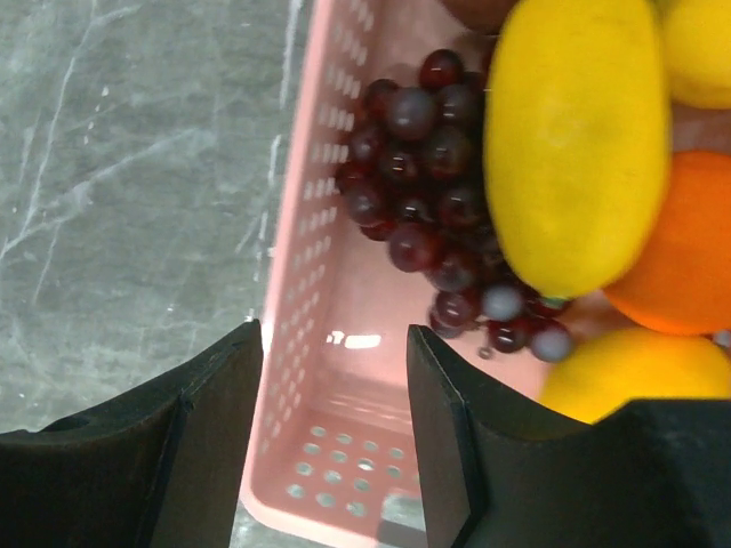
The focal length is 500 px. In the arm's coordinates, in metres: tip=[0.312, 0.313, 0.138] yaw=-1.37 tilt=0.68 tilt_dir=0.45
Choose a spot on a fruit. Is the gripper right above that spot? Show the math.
Fruit: pixel (713, 271)
Where the gripper would land: (388, 257)
Gap right in the image ≈ 0.129 m
Gap up in the image ≈ 0.013 m, ignoring height (the point only appears below the landing spot because of the viewpoint)
Image right, in the arm's axes = (cos(yaw), sin(yaw)) = (cos(-1.37), sin(-1.37)) = (0.199, -0.980)
Image up, in the arm's axes = (-sin(yaw), cos(yaw)) = (0.980, 0.199)
Move = gap right × image right + gap up × image up = 0.129 × (0.199, -0.980) + 0.013 × (0.980, 0.199) = (0.038, -0.124) m
Target = tip + move = (0.312, 0.313) + (0.038, -0.124) = (0.350, 0.189) m
Distance to move = √(0.038² + (-0.124)²) = 0.130 m
Lined up (within 0.02 m)? 0.130 ≥ 0.02, so no
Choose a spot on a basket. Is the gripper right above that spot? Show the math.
Basket: pixel (332, 450)
Where the gripper would land: (388, 257)
Gap right in the image ≈ -0.023 m
Gap up in the image ≈ -0.097 m
Image right, in the arm's axes = (cos(yaw), sin(yaw)) = (cos(-1.37), sin(-1.37)) = (0.199, -0.980)
Image up, in the arm's axes = (-sin(yaw), cos(yaw)) = (0.980, 0.199)
Move = gap right × image right + gap up × image up = -0.023 × (0.199, -0.980) + (-0.097) × (0.980, 0.199) = (-0.100, 0.003) m
Target = tip + move = (0.312, 0.313) + (-0.100, 0.003) = (0.212, 0.316) m
Distance to move = √((-0.100)² + 0.003²) = 0.100 m
Lined up (within 0.02 m)? 0.100 ≥ 0.02, so no
